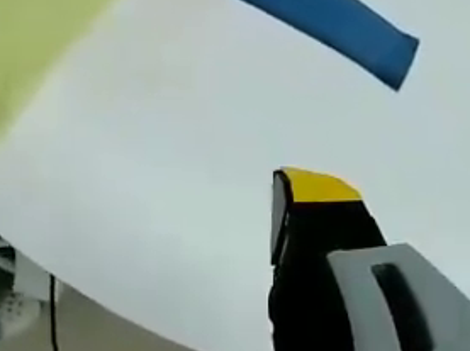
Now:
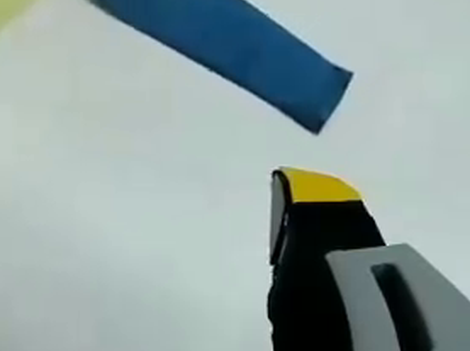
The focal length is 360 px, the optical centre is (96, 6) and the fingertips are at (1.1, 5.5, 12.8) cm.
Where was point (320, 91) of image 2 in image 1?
[394, 54]
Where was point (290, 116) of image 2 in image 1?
[373, 73]
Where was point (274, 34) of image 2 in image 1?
[350, 3]
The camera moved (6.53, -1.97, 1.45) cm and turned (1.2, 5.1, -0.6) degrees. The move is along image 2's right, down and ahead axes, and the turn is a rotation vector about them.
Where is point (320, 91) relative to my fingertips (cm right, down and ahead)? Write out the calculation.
In image 1: (394, 54)
Lens distortion: noticeable, but triangulation still works here
Without the rotation = (394, 54) rotated by (-1.2, -5.1, 0.6) degrees = (344, 61)
Disparity in y = 61 - 91 = -30 px
Pixels from centre = 61 - 6 = 55 px
Depth = (focal length * move down - pixels from centre * move ahead) / disparity = (360 * (-1.97) - 55 * 1.45) / (-30) = (-709.2 - 79.75) / (-30) = -788.95 / (-30) = 26.3 cm
Right of the camera ≈ 19.6 cm
Down from the camera ≈ 7.4 cm
Offset = (right, down, depth) - fingertips = (19.6, 7.4, 26.3) - (1.1, 5.5, 12.8) = (18.5, 1.9, 13.5) cm
Is that point where the fingertips would close? no
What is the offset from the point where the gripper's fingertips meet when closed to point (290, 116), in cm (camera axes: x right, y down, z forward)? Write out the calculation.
In image 1: (373, 73)
Lens distortion: too large to triangulate
Estimated depth ≈ 24.4 cm
Right of the camera ≈ 15.3 cm
Down from the camera ≈ 8.7 cm
Offset = (right, down, depth) - fingertips = (15.3, 8.7, 24.4) - (1.1, 5.5, 12.8) = (14.2, 3.2, 11.6) cm
Is that point where the fingertips would close? no
